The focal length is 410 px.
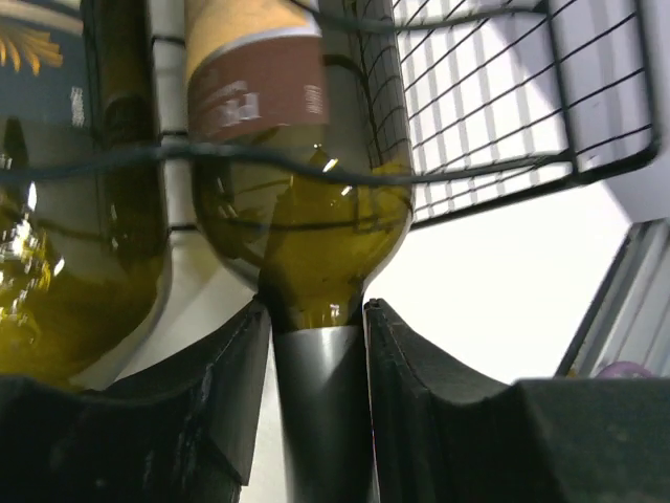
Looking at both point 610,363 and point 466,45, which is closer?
point 466,45

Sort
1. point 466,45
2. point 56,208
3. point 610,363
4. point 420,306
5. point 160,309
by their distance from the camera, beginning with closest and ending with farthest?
point 56,208
point 160,309
point 420,306
point 466,45
point 610,363

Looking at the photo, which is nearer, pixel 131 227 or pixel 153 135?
pixel 131 227

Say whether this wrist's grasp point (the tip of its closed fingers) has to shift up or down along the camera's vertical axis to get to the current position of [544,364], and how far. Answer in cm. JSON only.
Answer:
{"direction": "down", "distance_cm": 5.3}

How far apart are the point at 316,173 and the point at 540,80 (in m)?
0.261

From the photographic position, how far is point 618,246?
31.4 centimetres

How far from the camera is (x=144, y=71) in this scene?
180mm

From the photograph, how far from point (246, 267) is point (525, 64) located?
0.880ft

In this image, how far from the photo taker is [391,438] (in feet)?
0.303

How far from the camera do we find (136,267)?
0.381 ft

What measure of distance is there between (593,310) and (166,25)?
0.323m

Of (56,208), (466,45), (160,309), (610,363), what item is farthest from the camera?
(610,363)

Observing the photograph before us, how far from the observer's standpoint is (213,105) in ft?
0.377

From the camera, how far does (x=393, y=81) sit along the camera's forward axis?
4.88 inches

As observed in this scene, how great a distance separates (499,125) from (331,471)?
24.1 cm

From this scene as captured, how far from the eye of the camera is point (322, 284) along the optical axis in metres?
0.117

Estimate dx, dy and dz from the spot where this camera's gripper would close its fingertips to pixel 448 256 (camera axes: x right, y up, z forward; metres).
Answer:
(0.072, 0.019, 0.094)

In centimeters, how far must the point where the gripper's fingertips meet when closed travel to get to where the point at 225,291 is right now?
5.9

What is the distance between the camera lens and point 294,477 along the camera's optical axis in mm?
117

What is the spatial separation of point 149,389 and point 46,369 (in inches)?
2.14

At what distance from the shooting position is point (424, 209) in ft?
0.780

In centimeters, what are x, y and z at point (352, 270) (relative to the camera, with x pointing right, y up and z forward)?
(0.4, -0.4, 11.8)

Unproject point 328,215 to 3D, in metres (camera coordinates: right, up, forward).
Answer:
(-0.003, 0.011, 0.113)

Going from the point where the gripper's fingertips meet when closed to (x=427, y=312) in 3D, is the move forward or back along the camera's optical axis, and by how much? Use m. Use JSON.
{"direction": "forward", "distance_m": 0.085}

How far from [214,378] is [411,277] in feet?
0.545

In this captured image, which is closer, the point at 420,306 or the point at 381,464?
the point at 381,464

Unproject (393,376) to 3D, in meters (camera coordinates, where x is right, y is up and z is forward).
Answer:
(0.012, -0.026, 0.088)
